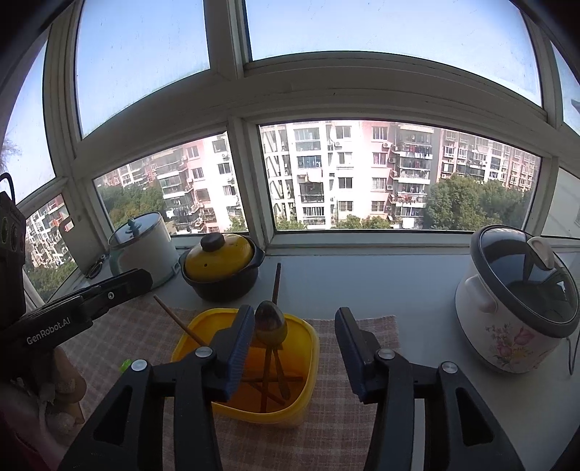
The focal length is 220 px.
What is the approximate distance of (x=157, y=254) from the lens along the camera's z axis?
18.85 inches

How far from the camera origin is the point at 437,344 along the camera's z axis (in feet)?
0.978

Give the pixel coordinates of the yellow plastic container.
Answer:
(308, 344)

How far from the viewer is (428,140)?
1.297 feet

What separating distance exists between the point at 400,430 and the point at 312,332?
167 millimetres

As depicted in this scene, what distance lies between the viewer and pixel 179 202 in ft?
1.943

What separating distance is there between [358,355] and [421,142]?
51.1 cm

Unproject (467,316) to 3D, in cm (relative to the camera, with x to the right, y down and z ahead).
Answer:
(27.8, 10.1, 26.3)

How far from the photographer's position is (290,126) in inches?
17.02

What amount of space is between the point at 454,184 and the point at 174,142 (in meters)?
0.715

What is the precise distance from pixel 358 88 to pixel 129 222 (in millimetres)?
590

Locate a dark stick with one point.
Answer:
(277,283)

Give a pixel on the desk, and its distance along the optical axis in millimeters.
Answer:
(363, 275), 469 millimeters

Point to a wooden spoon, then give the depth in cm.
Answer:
[270, 322], 22.0 cm

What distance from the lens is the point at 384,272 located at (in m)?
0.468

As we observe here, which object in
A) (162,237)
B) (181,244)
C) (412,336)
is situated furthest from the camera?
(181,244)

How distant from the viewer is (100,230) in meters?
0.647

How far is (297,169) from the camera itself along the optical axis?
49.4 cm

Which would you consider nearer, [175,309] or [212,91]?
[212,91]

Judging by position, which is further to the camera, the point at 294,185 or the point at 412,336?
the point at 294,185

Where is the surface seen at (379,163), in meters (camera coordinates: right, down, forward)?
(0.200, -0.203, 0.456)

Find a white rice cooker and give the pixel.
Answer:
(515, 308)
